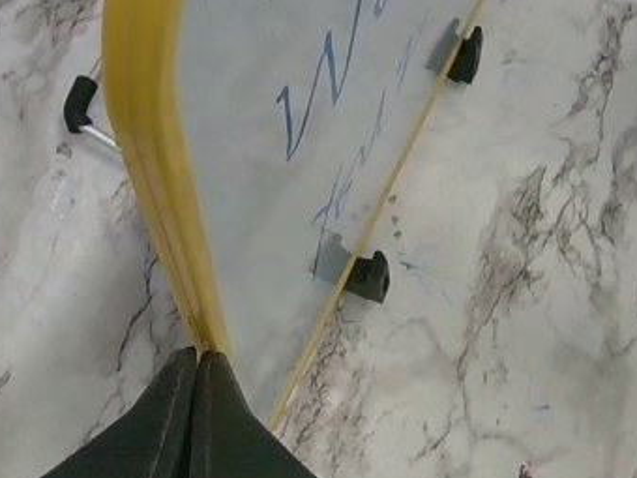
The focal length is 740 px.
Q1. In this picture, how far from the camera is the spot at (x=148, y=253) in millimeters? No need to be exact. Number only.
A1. 330

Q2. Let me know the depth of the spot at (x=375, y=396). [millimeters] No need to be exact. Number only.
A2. 357

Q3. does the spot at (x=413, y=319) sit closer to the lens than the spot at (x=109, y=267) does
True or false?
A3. False.

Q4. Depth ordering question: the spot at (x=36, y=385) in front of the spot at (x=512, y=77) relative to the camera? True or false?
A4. True.

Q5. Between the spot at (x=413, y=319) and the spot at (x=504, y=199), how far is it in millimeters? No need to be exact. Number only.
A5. 92

